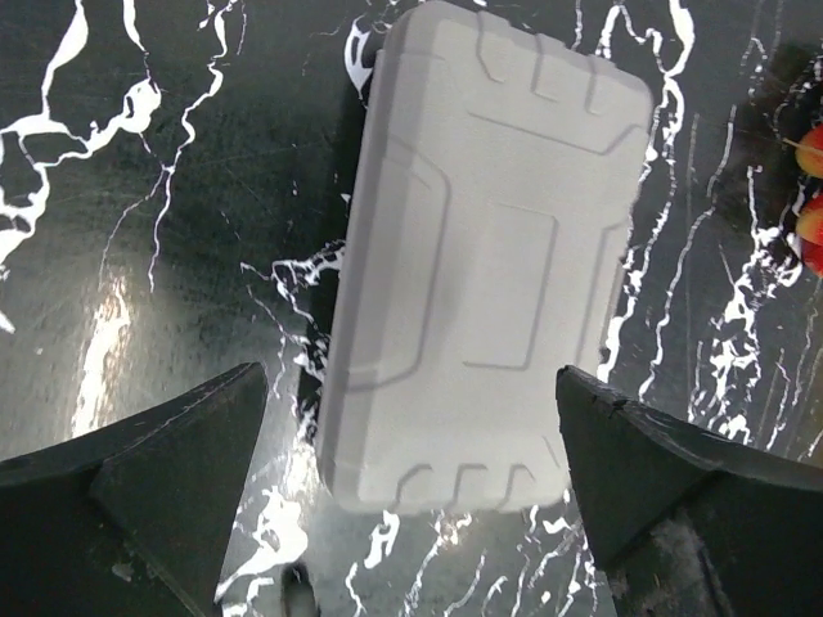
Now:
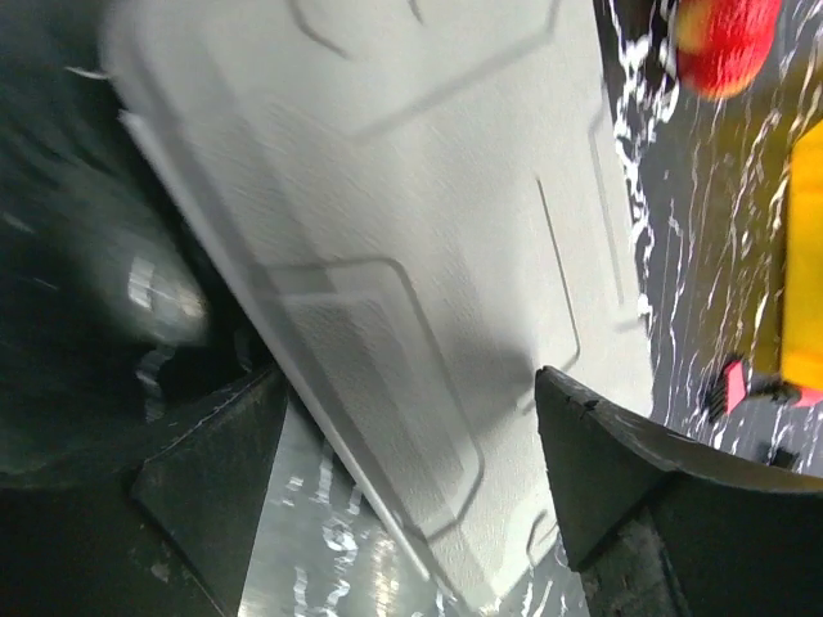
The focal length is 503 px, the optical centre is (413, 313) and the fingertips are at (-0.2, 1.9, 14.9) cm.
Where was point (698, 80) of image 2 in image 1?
[816, 264]
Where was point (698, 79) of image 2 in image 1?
[816, 263]
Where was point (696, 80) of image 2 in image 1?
[815, 263]
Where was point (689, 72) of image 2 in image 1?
[810, 257]
